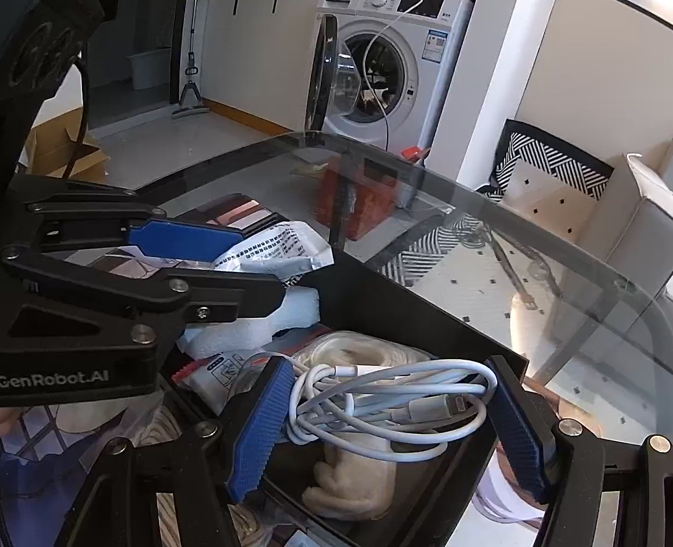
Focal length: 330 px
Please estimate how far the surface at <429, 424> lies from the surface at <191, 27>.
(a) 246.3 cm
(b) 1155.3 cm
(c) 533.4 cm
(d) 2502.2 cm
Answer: (a) 246.3 cm
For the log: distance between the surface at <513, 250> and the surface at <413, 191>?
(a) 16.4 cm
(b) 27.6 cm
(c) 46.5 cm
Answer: (a) 16.4 cm
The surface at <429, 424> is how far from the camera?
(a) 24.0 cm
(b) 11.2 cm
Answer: (b) 11.2 cm
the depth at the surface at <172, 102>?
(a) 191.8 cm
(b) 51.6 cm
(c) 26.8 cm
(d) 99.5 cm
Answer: (a) 191.8 cm
